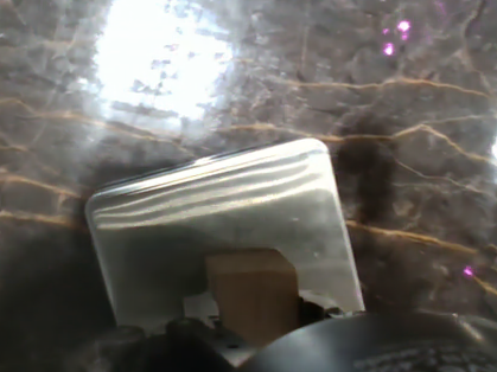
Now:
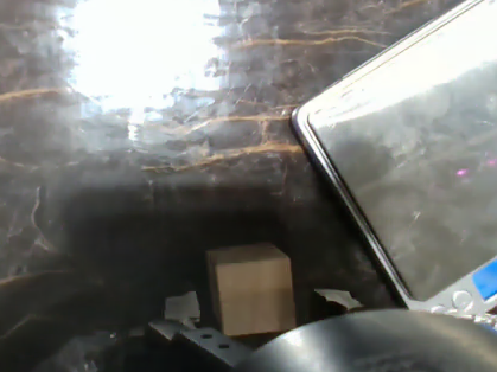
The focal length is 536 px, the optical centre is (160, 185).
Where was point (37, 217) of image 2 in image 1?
out of view
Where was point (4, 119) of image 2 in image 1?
out of view
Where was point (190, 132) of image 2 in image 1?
out of view
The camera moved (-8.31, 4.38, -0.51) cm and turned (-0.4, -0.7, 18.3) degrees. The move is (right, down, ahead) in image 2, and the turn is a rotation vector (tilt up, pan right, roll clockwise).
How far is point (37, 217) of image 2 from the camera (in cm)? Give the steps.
In image 1: out of view, so can't triangulate
Estimated depth ≈ 23.7 cm
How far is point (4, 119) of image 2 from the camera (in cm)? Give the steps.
In image 1: out of view, so can't triangulate
Estimated depth ≈ 23.1 cm
